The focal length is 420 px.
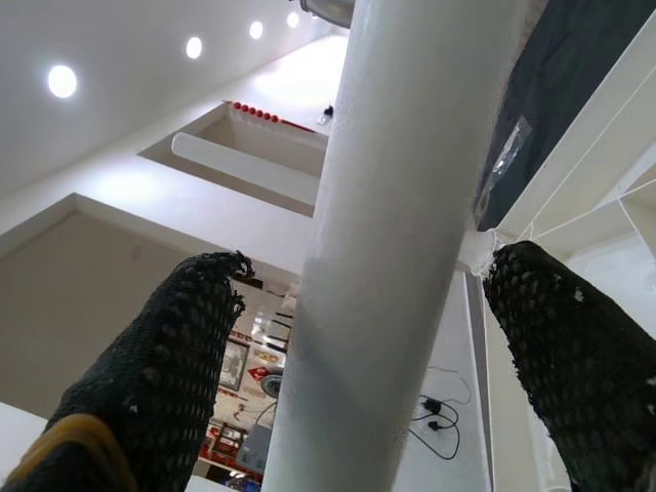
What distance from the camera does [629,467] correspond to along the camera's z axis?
0.06m

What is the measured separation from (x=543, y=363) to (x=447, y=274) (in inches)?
0.92

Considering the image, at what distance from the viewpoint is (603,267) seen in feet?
0.94

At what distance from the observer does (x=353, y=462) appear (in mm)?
86

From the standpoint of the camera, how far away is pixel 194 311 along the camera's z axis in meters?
0.07

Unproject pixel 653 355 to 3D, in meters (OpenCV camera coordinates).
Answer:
(0.047, 0.016, 0.060)

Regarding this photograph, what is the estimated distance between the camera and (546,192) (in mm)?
381

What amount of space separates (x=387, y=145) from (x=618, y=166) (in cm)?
31.7

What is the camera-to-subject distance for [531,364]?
77mm

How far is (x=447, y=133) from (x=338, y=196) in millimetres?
24

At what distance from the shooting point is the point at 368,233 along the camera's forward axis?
3.06 inches

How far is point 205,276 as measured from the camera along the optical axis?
0.08m

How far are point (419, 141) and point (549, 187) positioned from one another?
357 mm

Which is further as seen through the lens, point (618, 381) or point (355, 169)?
point (355, 169)

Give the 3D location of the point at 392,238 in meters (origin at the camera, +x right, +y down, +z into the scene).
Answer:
(0.012, -0.001, 0.077)

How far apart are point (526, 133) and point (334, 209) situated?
0.50 m

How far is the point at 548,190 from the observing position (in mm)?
380

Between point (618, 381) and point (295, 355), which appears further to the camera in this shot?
point (295, 355)

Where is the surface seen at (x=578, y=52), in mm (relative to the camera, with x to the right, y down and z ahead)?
(263, -200, 431)

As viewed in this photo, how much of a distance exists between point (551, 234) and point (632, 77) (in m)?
0.13
